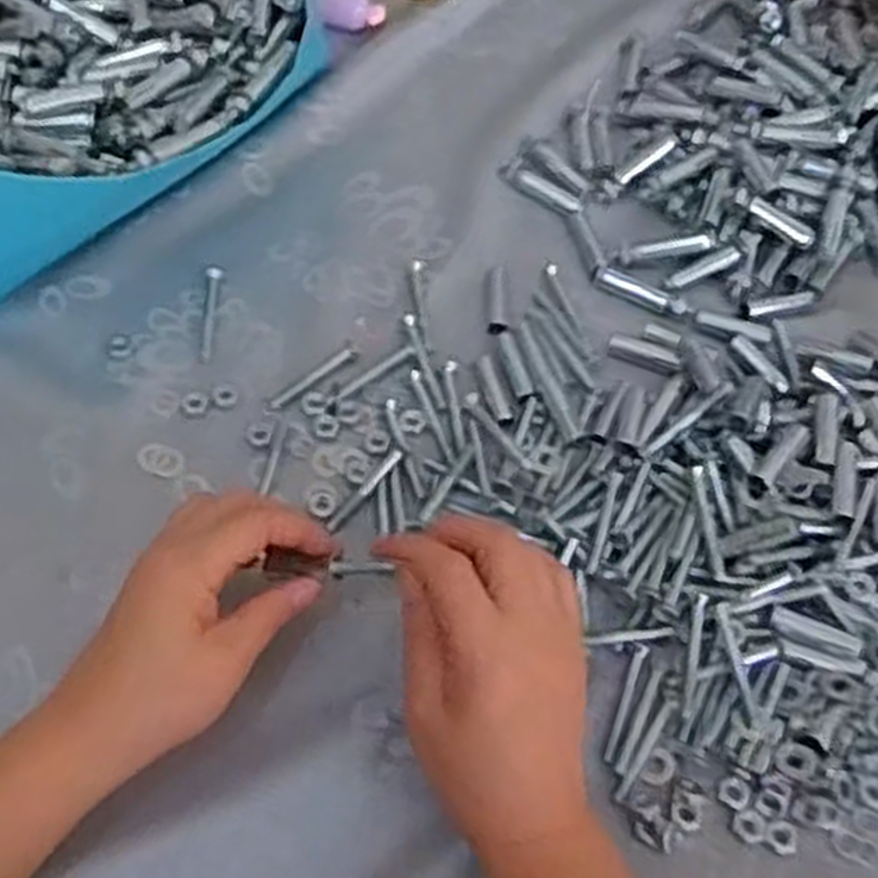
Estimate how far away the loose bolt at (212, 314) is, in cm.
59.4
